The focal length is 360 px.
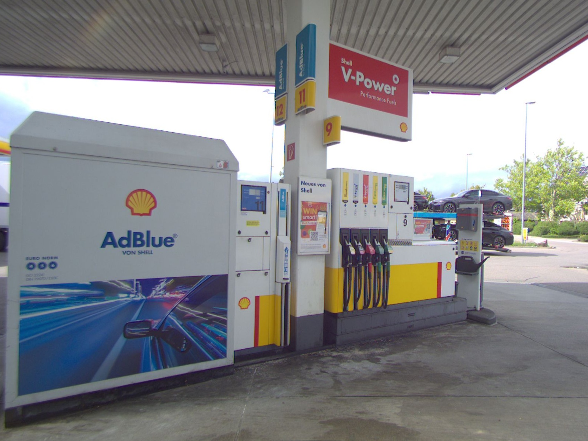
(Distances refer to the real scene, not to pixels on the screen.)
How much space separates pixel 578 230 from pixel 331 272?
57893mm

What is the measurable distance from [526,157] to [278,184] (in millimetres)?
80115

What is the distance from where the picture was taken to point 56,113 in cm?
296

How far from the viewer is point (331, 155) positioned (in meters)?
4.32

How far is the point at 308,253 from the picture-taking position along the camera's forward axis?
169 inches

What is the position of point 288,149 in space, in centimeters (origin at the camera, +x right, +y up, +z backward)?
(-6, 82, -435)

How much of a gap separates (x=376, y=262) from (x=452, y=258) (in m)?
1.76

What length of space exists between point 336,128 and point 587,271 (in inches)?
519

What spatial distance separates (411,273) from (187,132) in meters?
3.47

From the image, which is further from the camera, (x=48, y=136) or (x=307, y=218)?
(x=307, y=218)

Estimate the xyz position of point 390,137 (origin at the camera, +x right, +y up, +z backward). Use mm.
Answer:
(1410, 1151, -5176)

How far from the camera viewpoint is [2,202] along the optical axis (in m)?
2.78

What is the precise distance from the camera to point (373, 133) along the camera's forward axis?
5.06 meters

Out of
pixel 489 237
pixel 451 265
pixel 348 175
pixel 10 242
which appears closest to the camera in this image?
pixel 10 242

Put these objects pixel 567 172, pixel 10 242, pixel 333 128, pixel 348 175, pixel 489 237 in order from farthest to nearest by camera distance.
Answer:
1. pixel 567 172
2. pixel 489 237
3. pixel 348 175
4. pixel 333 128
5. pixel 10 242

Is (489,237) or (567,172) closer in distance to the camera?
(489,237)

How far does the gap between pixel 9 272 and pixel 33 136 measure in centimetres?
98

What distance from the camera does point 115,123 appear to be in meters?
3.18

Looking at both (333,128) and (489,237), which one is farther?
(489,237)

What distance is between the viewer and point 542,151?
57631 mm

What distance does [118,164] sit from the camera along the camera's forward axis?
314cm

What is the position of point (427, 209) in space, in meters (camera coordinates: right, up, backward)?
(7.52, 0.59, -19.98)

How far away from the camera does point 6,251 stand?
2778 millimetres
